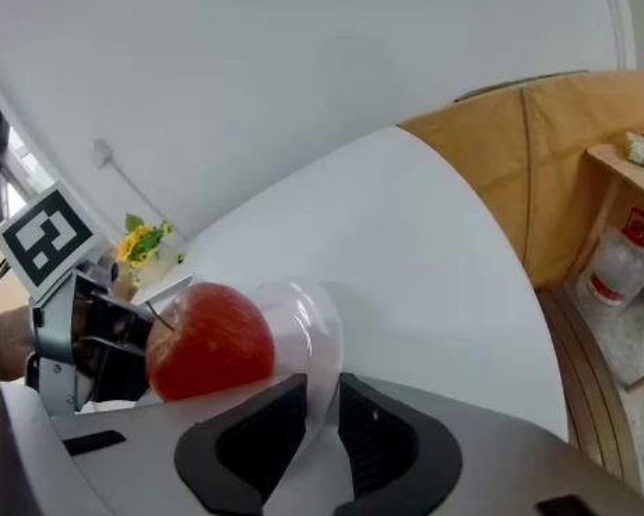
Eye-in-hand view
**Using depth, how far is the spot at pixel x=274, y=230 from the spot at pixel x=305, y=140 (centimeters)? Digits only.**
37.5

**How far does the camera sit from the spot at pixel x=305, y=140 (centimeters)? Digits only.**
55.6

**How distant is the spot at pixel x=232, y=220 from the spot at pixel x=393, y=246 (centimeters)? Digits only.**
44.7

